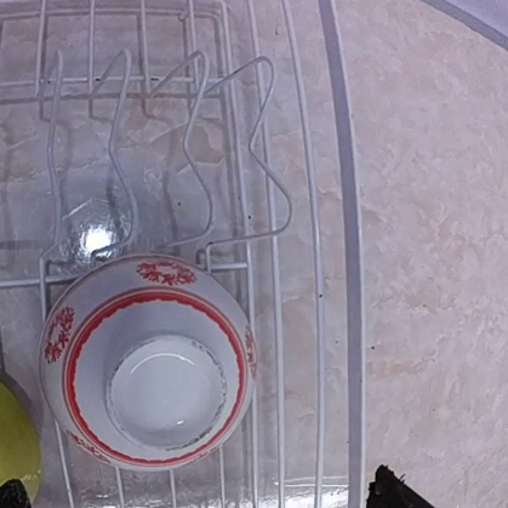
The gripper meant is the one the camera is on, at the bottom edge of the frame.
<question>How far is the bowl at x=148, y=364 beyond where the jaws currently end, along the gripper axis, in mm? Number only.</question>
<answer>71</answer>
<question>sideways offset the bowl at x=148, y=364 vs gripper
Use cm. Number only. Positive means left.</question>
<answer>1.8</answer>
